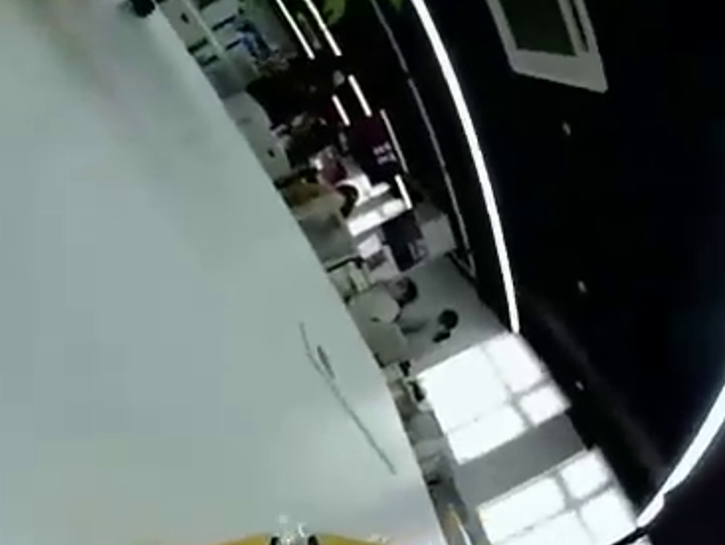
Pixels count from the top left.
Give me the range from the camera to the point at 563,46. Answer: 2002 mm
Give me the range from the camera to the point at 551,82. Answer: 2554 mm
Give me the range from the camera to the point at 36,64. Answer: 133 mm
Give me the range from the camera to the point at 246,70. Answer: 2574 mm
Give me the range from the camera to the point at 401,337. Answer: 3266 mm
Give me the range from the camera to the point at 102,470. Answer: 80 mm
